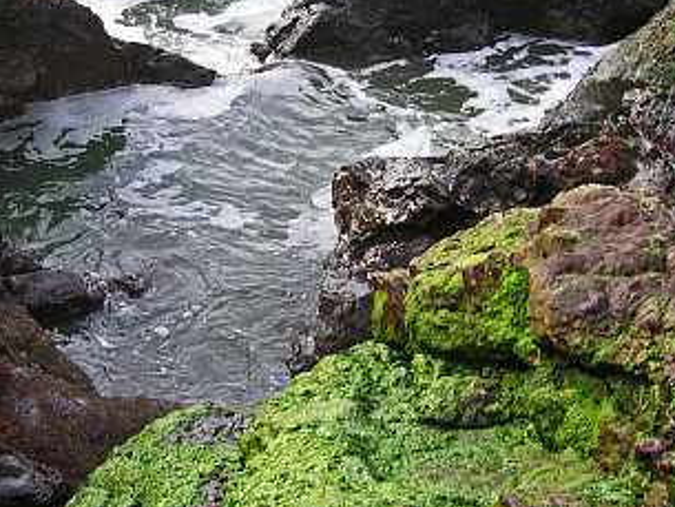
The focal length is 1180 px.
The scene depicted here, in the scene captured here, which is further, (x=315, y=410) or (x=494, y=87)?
(x=494, y=87)

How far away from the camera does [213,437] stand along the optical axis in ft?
24.6

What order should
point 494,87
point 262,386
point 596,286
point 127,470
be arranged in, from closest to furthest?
1. point 596,286
2. point 127,470
3. point 262,386
4. point 494,87

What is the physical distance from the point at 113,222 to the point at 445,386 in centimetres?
628

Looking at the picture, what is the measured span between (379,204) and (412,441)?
377 cm

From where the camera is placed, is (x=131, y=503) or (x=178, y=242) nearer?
(x=131, y=503)

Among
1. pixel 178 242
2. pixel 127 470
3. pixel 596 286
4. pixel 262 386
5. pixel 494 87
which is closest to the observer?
pixel 596 286

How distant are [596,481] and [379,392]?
68.3 inches

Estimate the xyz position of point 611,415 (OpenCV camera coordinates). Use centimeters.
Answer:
(139, 82, 586)

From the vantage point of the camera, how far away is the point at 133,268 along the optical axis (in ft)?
37.4

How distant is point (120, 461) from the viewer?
7584 mm

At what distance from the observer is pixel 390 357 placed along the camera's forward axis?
7.30 m

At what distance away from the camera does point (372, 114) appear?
45.7 feet

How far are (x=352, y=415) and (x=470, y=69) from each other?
28.8 ft

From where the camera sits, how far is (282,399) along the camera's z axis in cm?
711

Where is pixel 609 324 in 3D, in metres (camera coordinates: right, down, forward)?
(1.43, 0.37, 6.08)

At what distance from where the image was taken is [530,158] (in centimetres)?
1006

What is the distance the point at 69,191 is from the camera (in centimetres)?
1288

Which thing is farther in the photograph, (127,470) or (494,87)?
(494,87)

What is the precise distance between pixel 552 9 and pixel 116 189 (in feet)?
19.9

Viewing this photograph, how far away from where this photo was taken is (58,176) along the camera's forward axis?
1319 cm

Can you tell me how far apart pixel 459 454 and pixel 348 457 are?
0.60 meters

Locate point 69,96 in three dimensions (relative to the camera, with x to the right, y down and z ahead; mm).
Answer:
(-3135, -1859, 14642)
